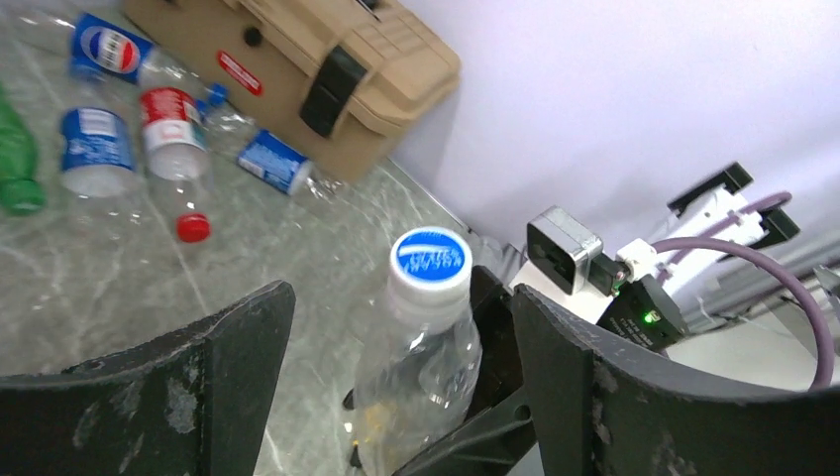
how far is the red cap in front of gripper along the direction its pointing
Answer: 210 mm or so.
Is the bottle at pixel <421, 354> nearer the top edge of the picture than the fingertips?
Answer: No.
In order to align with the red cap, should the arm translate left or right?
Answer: Pretty sure it's left.
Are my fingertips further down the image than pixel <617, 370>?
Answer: No.
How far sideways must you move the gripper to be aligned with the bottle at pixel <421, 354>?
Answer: 7 mm right, roughly.
